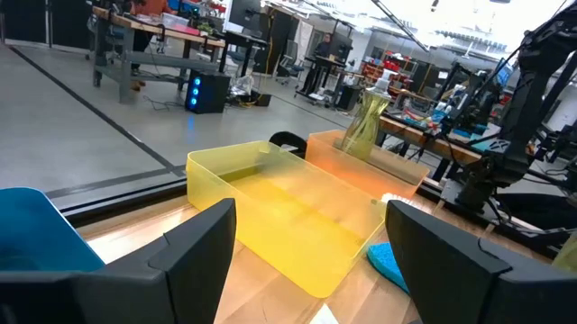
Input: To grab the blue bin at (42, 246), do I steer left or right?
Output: left
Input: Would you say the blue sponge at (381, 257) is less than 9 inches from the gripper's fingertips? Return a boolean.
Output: false
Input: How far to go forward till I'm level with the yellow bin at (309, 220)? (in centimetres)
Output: ~30.7 centimetres
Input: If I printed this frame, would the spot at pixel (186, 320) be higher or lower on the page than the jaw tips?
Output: lower
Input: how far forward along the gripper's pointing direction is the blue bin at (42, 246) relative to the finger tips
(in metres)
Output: ~0.113 metres
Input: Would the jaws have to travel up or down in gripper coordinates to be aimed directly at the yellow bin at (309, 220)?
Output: down
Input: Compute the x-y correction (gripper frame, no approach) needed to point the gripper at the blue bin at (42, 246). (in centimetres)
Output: left: 22.5 centimetres / down: 9.6 centimetres
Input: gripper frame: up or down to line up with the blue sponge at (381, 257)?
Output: down
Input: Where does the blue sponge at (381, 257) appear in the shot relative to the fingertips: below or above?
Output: below
